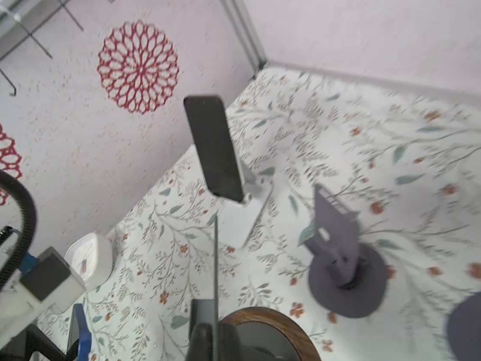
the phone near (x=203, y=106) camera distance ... 0.369 m
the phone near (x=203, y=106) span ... 0.144 m
